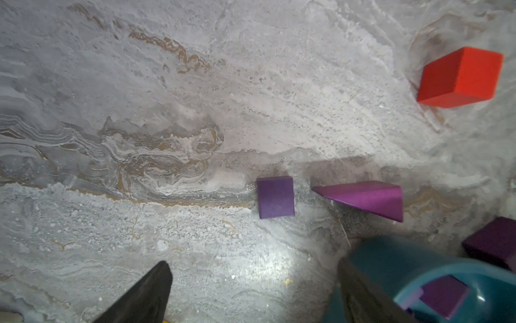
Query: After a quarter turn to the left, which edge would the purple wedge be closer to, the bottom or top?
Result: top
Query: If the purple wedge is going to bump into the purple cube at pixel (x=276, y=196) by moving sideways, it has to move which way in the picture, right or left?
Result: left
